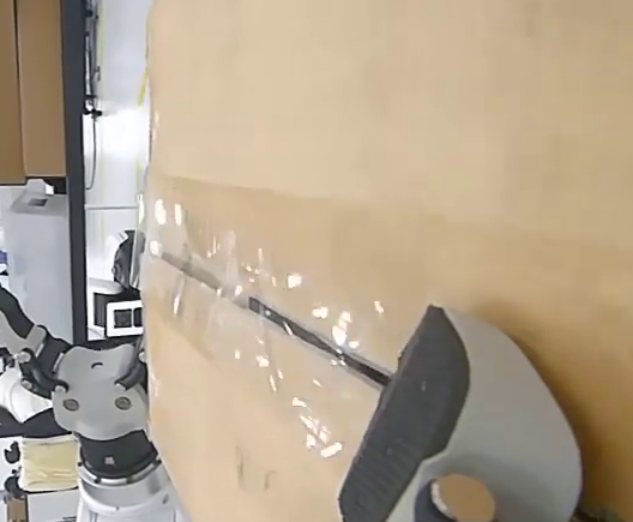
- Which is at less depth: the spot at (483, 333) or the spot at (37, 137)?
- The spot at (483, 333)
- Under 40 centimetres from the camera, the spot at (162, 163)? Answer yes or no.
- Yes
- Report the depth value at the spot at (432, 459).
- Approximately 8.1 centimetres
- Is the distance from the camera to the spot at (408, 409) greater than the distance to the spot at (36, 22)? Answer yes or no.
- No
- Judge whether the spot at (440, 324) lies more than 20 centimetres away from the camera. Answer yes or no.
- No
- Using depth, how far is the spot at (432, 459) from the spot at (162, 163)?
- Approximately 21.5 centimetres
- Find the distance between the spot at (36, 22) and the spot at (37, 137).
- Approximately 15.0 centimetres
